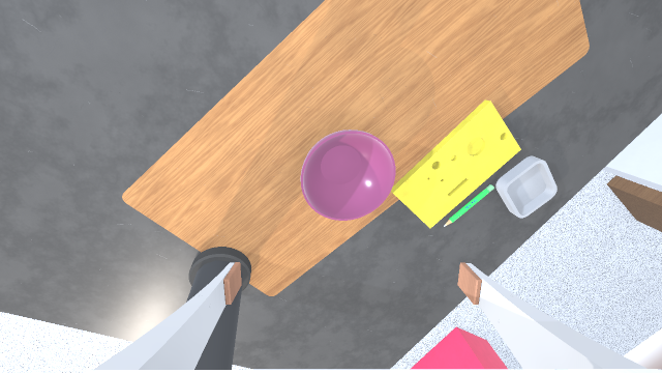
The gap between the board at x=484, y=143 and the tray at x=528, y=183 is 30mm.
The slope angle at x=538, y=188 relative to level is 1 deg.
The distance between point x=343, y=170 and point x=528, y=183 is 334mm.
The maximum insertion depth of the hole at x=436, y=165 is 11mm.
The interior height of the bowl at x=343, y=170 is 48mm.
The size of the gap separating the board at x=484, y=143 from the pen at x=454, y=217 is 22mm.
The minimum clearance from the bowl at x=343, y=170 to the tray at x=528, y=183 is 217mm.
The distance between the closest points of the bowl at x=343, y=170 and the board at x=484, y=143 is 40mm.
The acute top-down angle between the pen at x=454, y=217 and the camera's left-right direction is 43 deg.
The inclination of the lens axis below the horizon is 62 deg.
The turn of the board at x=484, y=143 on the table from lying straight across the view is 45 deg.
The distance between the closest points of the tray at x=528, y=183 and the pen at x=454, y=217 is 8mm.
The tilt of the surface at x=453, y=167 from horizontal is 0 deg.
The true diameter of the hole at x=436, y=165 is 14mm.
